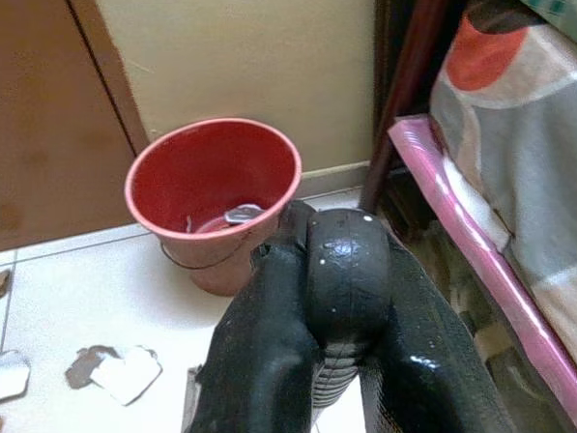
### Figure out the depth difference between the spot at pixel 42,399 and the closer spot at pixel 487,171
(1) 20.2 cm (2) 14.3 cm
1

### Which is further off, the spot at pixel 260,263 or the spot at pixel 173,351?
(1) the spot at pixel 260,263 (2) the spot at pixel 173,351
2

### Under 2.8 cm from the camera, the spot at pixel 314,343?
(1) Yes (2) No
2

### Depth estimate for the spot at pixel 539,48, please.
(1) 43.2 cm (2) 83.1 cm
1

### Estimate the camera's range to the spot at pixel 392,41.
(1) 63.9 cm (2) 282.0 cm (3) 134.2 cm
1

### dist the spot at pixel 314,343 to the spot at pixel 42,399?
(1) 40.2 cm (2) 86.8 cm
2

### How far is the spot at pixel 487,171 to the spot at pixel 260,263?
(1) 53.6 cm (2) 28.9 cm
1

